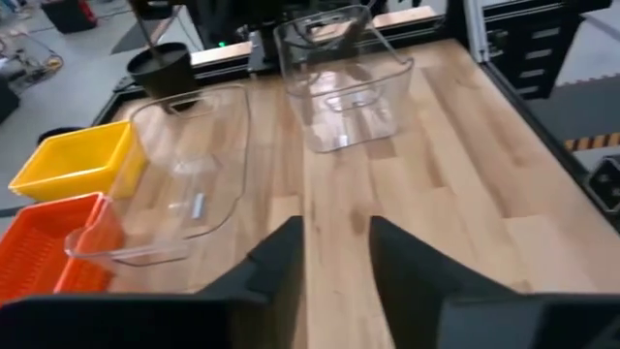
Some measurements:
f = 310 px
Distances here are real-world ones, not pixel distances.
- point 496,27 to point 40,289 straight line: 86.3 cm
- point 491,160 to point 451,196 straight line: 8.2 cm
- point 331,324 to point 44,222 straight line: 39.3 cm
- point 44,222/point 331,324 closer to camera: Point 331,324
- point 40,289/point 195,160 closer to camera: Point 40,289
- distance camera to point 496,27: 61.8 cm
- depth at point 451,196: 38.0 cm
